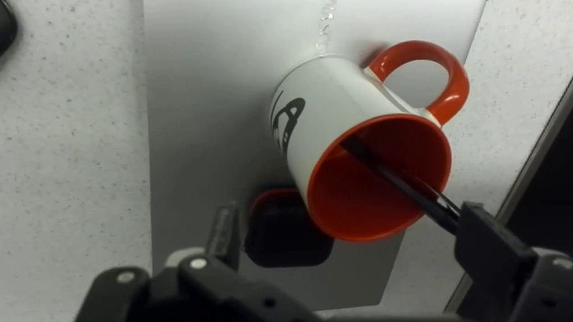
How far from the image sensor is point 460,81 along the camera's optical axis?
0.748ft

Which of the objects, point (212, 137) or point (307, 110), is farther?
point (212, 137)

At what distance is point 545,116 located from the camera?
39.1 centimetres

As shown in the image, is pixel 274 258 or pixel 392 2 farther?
pixel 274 258

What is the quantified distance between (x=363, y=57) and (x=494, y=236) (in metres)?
0.187

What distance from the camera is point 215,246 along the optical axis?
126mm

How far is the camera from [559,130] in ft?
1.309

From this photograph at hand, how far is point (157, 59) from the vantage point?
0.860ft

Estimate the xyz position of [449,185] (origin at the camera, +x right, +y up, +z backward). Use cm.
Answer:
(15.5, -2.3, -40.5)

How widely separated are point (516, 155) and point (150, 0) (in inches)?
13.90

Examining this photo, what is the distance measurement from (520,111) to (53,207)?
403 mm

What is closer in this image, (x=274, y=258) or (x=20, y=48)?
(x=20, y=48)

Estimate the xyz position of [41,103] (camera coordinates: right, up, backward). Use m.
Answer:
(-0.165, 0.039, -0.273)

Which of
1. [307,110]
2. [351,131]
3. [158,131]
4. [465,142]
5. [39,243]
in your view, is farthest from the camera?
[465,142]

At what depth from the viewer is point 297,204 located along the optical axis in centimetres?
31.4

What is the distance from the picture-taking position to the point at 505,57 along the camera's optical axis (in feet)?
1.138

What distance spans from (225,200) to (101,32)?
0.150m

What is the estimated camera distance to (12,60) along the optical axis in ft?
0.837

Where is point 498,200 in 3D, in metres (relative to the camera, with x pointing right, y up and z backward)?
(0.215, -0.041, -0.433)

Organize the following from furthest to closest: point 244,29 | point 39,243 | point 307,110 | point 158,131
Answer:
1. point 39,243
2. point 158,131
3. point 244,29
4. point 307,110

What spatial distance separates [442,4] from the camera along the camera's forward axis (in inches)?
11.44

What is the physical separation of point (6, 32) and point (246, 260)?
24.5 centimetres

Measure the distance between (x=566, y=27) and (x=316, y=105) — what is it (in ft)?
0.806
